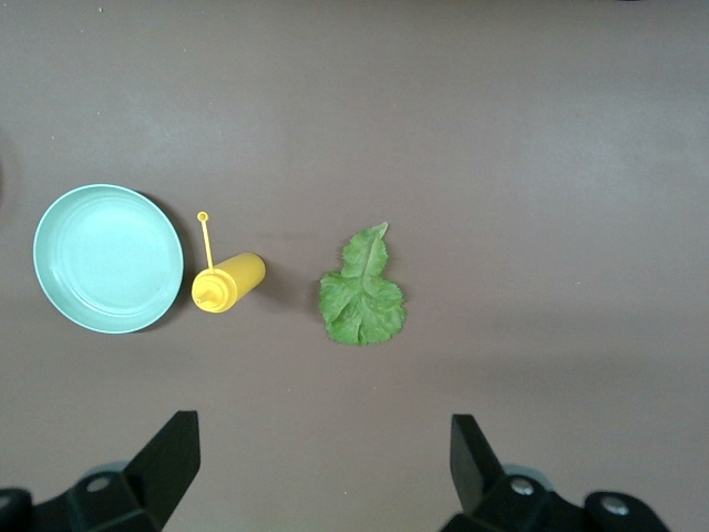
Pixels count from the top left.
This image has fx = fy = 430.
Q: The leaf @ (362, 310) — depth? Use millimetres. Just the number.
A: 583
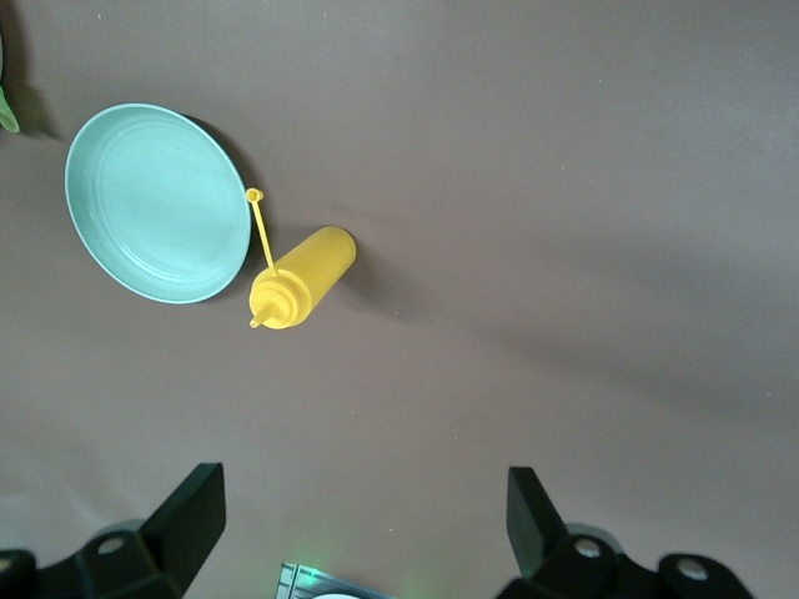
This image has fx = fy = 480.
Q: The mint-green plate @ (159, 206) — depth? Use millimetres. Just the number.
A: 526
